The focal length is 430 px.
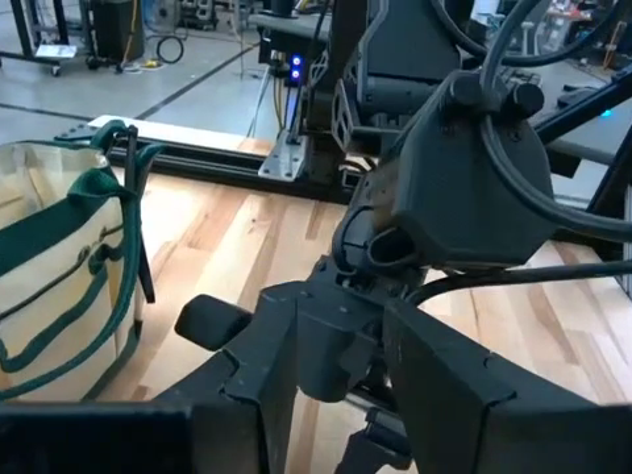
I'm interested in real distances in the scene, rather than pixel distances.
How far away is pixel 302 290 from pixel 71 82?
3887mm

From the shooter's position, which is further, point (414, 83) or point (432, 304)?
point (432, 304)

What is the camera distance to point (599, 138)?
0.661 m

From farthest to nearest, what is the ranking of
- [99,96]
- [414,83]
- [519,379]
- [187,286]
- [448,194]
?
[99,96] → [187,286] → [414,83] → [448,194] → [519,379]

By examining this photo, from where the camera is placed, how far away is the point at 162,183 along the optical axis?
55.4 centimetres

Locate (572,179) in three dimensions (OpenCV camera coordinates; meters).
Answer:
(0.401, -0.090, 0.676)

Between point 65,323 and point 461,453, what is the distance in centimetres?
22.6

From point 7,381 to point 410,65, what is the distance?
0.260 meters

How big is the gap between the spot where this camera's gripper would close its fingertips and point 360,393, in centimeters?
12.1

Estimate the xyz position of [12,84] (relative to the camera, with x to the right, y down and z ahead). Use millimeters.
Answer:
(-2285, -1145, 3118)

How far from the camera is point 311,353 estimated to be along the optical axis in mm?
169

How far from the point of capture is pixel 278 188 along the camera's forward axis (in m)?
0.564

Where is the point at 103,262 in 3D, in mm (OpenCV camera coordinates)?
(-126, 15, 247)

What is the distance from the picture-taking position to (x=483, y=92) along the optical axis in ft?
0.527

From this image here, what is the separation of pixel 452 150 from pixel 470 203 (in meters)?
0.021

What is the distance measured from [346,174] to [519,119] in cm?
40.1

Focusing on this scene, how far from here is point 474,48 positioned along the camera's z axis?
24.1cm

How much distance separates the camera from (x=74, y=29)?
146.71 inches

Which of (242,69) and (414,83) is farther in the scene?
(242,69)

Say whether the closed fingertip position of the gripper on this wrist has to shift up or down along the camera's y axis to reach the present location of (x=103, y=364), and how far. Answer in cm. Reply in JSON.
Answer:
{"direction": "down", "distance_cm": 6.5}

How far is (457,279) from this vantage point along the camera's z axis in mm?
187

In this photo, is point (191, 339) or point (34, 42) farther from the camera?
point (34, 42)

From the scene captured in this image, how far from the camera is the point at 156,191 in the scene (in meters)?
0.535

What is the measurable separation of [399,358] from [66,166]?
27.1cm

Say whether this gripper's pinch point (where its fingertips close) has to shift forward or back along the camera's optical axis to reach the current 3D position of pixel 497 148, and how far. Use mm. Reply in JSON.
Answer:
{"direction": "forward", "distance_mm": 49}

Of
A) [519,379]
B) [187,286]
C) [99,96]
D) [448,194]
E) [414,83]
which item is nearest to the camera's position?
[519,379]

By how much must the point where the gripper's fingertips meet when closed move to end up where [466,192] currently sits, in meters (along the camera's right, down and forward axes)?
(0.049, -0.036, 0.050)
